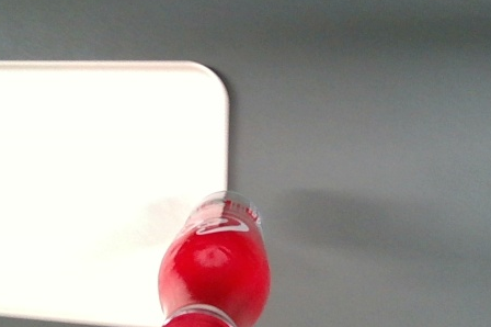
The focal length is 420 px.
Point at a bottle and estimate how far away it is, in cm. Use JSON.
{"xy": [214, 269], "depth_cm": 16.3}
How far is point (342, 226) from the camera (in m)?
0.408
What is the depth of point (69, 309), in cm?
46.7
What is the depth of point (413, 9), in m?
0.348
